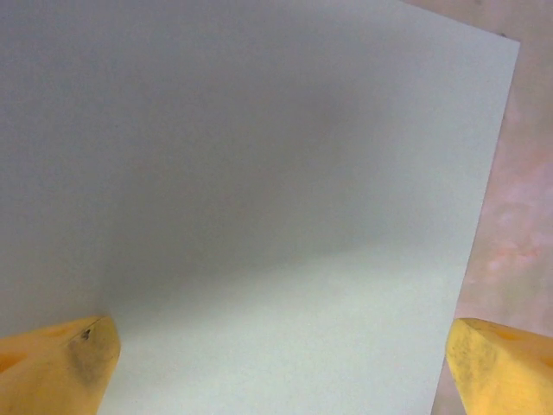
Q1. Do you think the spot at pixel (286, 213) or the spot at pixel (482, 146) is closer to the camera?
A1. The spot at pixel (286, 213).

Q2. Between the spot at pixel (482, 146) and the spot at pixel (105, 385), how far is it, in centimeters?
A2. 14.7 centimeters.

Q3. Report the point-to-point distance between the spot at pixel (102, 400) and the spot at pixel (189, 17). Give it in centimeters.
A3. 10.8 centimeters.

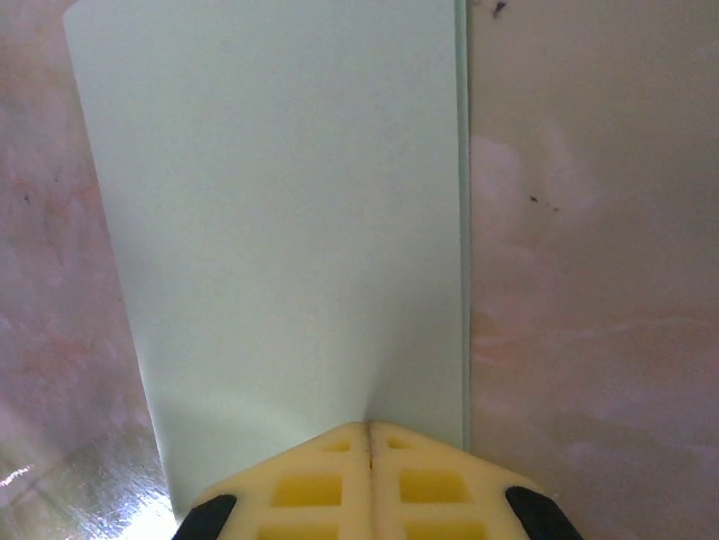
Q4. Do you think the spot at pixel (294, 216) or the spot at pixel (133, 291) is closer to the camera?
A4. The spot at pixel (294, 216).

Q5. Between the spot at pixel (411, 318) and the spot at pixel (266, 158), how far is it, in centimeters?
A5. 4.5 centimeters.

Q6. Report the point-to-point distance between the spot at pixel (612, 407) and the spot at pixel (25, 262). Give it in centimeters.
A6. 19.3 centimeters.

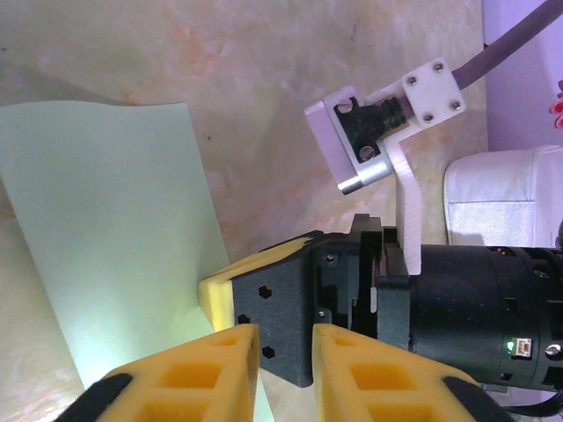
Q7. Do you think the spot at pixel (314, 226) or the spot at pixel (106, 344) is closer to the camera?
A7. The spot at pixel (106, 344).

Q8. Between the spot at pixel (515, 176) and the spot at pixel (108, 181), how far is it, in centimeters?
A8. 38.8 centimeters.

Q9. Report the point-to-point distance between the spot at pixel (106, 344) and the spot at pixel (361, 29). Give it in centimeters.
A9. 29.9 centimeters.

